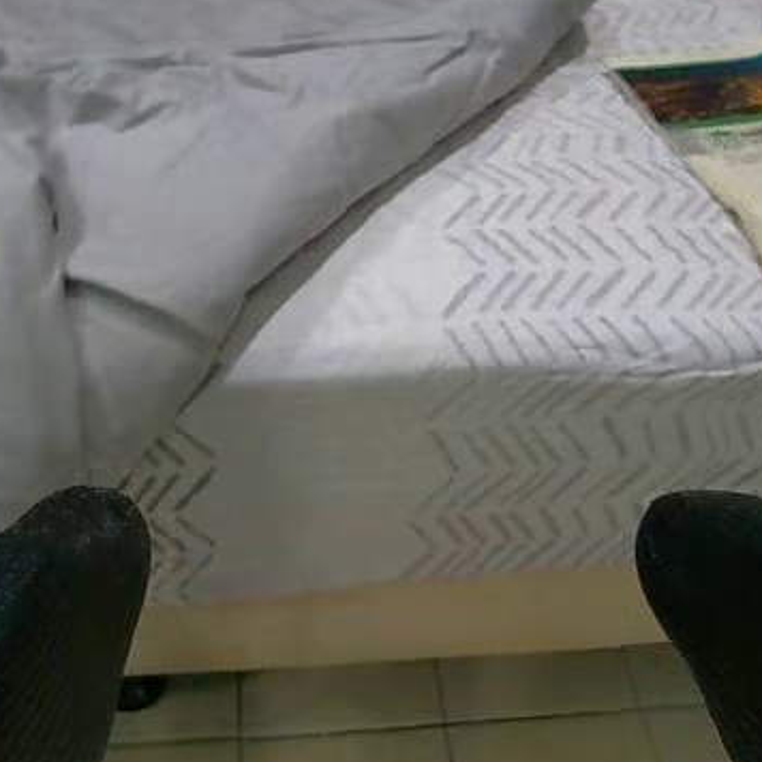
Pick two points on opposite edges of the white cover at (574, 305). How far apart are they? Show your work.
Real span ≈ 35.4 cm
Opposite edges: (552, 75), (600, 562)
Span in the image = √((600 − 552)² + (562 − 75)²) = 489 px
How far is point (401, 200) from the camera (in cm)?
52.4
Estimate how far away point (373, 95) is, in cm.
50.6
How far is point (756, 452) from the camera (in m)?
0.52
